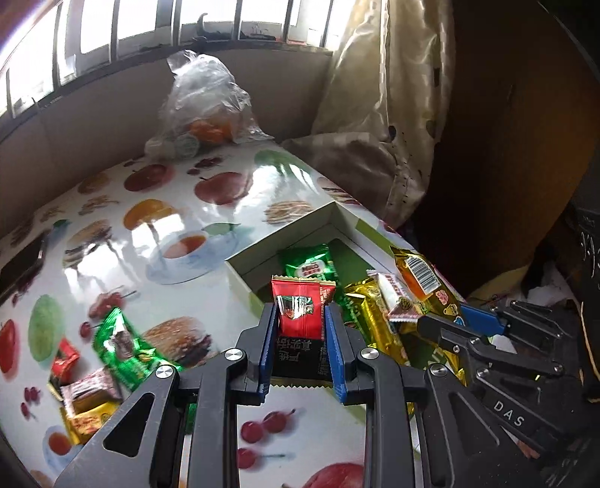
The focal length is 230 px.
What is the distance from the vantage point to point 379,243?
0.242m

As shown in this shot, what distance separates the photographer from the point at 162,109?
0.982 feet

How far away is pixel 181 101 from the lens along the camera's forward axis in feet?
0.934

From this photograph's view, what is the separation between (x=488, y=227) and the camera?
605 millimetres

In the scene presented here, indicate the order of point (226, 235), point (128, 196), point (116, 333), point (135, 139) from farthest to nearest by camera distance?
point (135, 139) > point (128, 196) > point (226, 235) > point (116, 333)

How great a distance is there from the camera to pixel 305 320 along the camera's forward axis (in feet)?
0.374

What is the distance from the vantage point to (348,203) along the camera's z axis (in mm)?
322

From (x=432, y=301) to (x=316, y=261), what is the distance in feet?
0.398

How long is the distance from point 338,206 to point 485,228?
28.15 inches

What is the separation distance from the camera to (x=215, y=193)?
305mm

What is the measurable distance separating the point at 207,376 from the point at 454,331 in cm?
14.0

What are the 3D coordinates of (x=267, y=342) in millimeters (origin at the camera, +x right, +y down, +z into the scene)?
(-13, 36, 88)

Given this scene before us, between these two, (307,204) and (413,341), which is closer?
(413,341)

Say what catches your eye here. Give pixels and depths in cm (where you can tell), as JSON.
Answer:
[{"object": "curtain", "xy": [394, 94], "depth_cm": 43.6}, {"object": "dark phone", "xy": [23, 263]}, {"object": "fruit-printed table", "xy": [150, 210], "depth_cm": 26.8}, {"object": "small white packet", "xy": [398, 297], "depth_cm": 19.3}, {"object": "green packet", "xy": [311, 263], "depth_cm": 22.7}]

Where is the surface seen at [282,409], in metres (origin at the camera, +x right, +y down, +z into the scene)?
(-0.012, 0.123, 0.150)

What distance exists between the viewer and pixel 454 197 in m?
0.683

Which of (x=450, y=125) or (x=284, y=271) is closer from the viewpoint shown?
(x=284, y=271)

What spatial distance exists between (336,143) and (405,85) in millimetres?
253
